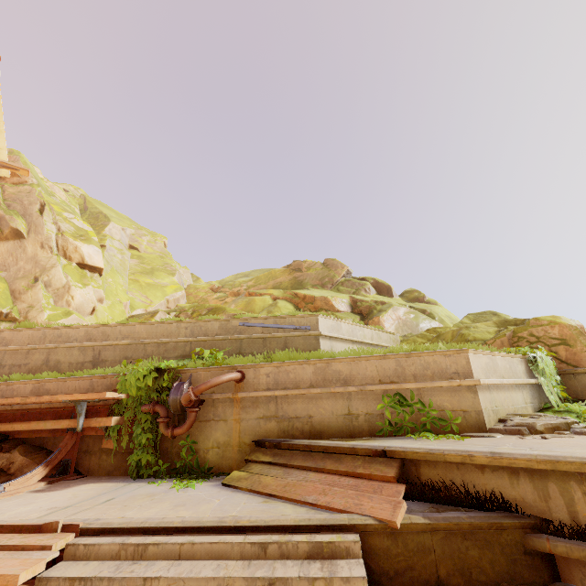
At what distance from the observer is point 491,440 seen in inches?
163

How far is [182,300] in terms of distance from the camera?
19.9 m

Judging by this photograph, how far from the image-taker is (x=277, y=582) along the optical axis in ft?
8.18

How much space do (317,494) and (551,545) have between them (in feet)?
7.45

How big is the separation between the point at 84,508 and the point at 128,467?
2.00 metres

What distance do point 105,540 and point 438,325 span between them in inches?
622

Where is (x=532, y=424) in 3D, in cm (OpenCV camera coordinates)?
(373, 205, 457)

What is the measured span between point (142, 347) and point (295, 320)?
14.0 feet

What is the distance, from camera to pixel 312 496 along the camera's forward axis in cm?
360

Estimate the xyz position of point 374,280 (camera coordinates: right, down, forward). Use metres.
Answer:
(5.83, -0.88, 20.84)

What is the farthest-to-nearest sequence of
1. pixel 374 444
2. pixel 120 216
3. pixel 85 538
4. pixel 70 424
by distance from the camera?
pixel 120 216, pixel 70 424, pixel 374 444, pixel 85 538

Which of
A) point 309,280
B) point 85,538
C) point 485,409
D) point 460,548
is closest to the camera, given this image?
point 460,548

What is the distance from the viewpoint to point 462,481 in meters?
3.25

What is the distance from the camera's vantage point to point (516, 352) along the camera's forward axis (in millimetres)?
7180

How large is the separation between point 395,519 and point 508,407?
3949 mm

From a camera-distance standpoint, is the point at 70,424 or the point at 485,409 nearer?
the point at 485,409

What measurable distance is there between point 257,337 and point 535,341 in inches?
297

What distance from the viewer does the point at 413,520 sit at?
2.93 meters

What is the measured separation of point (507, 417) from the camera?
509 centimetres

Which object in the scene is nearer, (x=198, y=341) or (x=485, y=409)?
(x=485, y=409)

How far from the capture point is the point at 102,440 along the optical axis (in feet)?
19.6

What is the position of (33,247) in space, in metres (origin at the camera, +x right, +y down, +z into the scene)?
(-10.98, -1.92, 12.39)

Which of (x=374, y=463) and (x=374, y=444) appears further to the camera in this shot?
(x=374, y=444)
